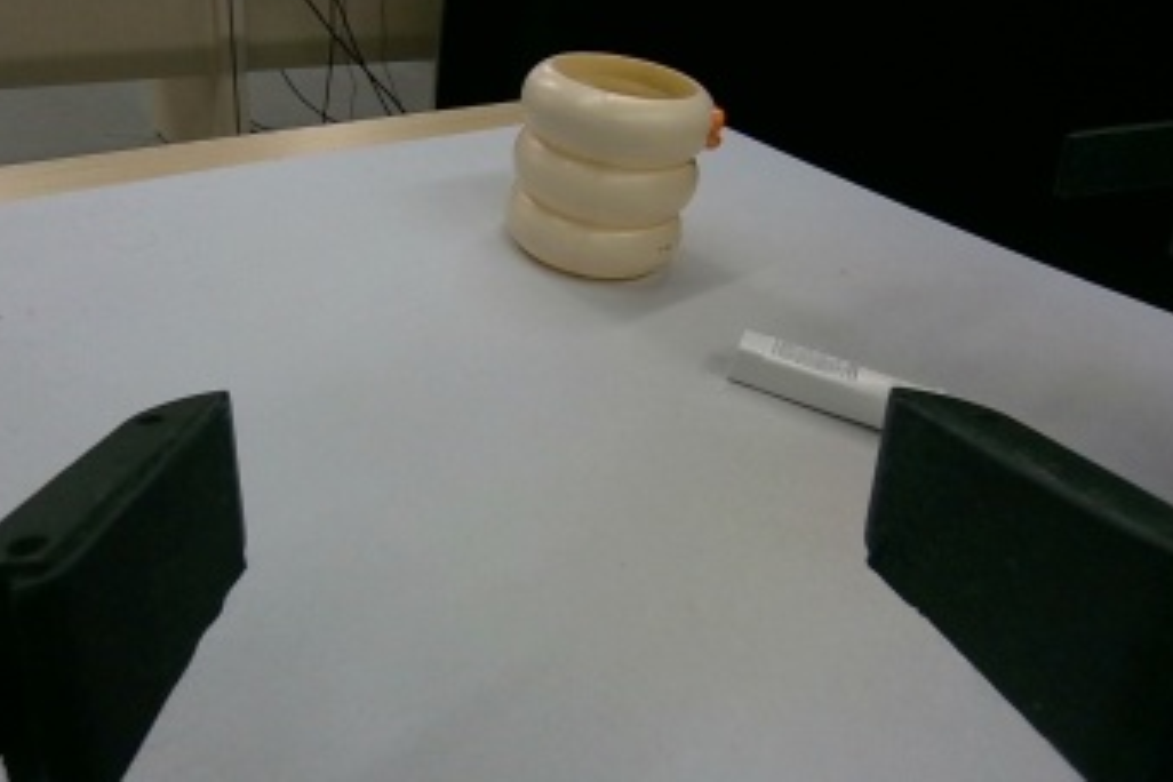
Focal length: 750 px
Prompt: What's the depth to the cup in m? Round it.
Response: 0.37

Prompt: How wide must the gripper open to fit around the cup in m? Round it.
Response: 0.09

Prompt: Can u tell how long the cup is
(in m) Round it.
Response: 0.13

